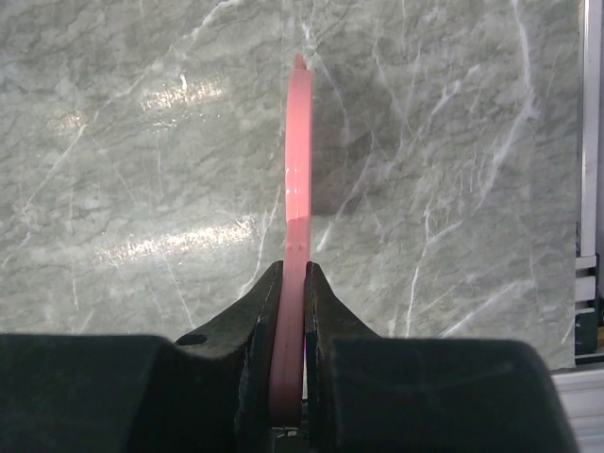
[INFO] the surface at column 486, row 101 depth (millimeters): 249
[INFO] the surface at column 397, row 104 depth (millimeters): 253
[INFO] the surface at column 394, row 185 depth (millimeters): 270
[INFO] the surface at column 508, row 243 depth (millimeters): 277
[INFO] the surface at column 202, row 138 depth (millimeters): 268
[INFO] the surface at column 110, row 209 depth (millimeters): 290
